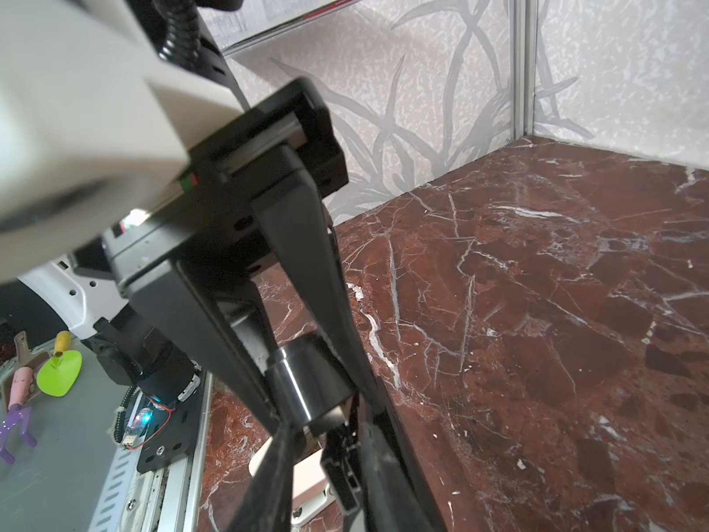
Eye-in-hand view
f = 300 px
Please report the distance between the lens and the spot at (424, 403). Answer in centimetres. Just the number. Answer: 30.3
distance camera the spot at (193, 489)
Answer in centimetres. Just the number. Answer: 29.7
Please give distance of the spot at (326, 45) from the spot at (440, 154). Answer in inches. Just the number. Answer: 12.7
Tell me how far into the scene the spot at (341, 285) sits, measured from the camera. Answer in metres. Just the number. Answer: 0.098
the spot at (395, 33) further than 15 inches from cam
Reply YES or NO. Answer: YES
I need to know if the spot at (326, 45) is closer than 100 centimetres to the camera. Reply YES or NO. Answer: YES
